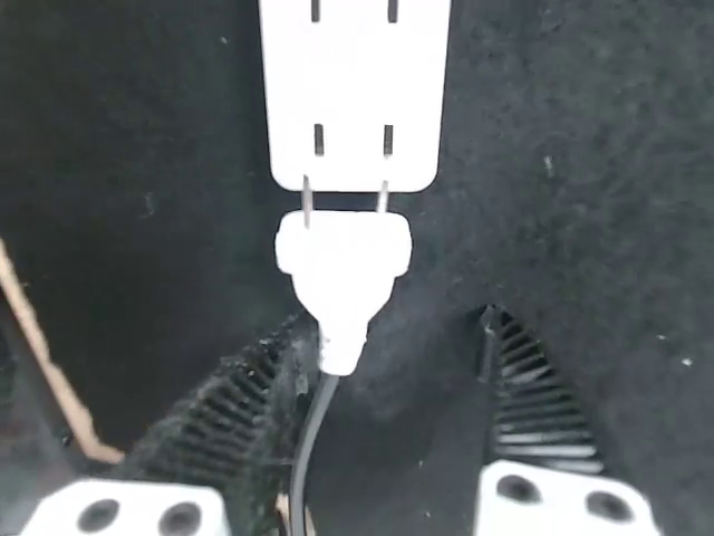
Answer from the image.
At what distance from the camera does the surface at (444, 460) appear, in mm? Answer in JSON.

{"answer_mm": 136}

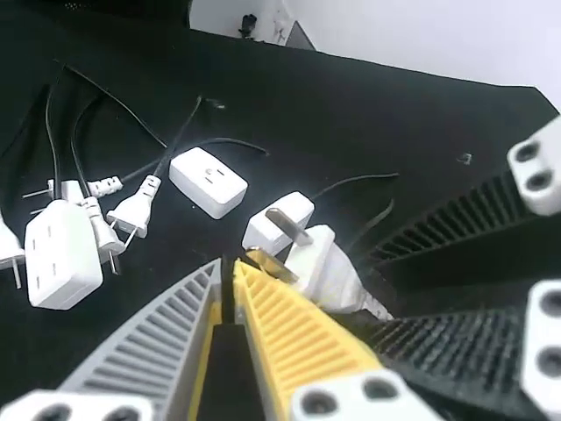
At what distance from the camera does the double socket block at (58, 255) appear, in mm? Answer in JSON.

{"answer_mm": 188}

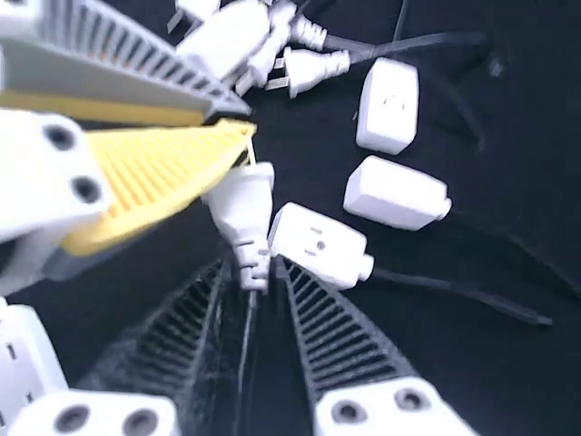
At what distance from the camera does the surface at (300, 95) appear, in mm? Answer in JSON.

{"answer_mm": 247}

